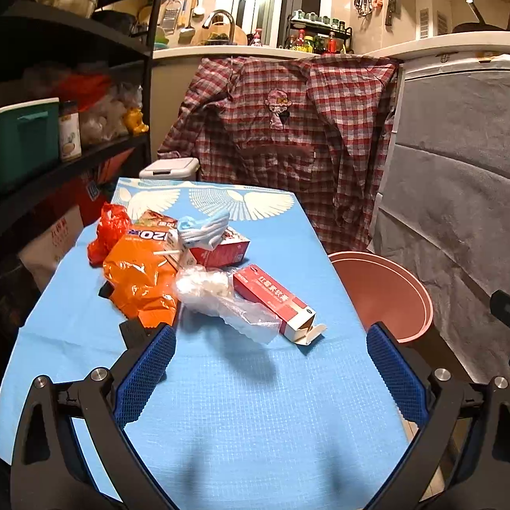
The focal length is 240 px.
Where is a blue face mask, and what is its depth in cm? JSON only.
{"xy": [205, 232], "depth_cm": 25.5}
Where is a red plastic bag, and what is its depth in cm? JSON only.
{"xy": [113, 224], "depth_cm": 31.1}
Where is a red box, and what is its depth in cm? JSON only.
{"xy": [251, 280], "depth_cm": 28.0}
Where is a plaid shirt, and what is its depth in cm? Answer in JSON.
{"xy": [307, 128], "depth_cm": 73.0}
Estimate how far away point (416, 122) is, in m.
0.444
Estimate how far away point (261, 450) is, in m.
0.152
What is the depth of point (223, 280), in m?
0.247
